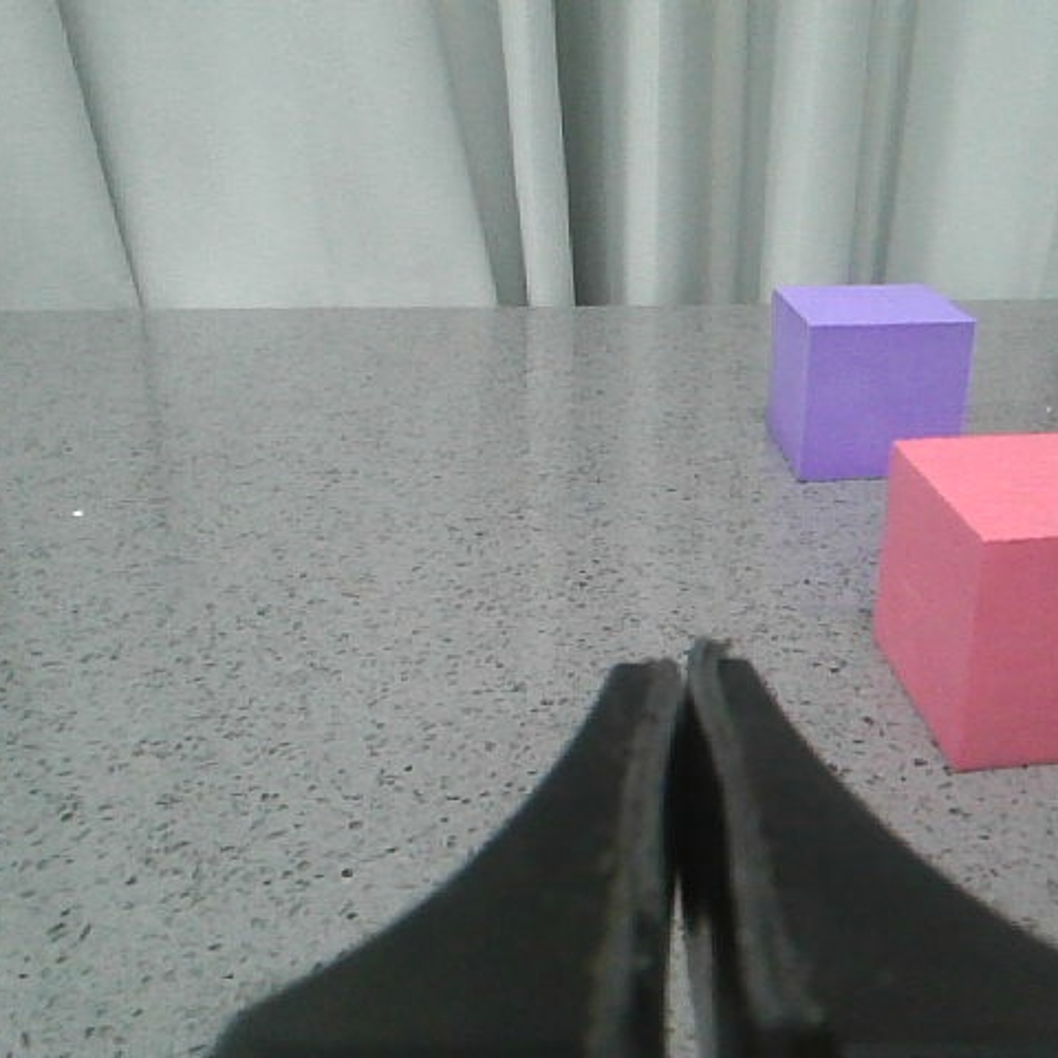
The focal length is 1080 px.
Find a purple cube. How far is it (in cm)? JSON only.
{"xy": [871, 373], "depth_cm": 38.5}
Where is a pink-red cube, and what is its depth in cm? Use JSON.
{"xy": [1052, 591], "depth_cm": 23.1}
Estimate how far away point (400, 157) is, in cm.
59.7
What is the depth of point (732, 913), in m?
0.077
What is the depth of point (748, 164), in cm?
65.2
